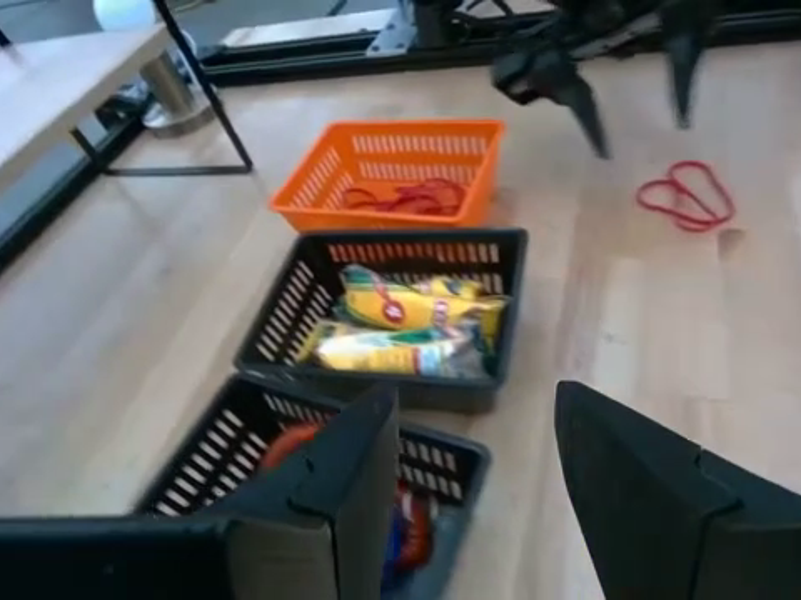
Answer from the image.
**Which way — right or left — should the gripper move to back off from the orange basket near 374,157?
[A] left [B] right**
B

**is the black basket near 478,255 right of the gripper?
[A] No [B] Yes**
B

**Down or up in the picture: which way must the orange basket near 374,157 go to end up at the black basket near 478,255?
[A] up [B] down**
B

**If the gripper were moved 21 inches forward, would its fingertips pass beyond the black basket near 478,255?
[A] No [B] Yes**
B

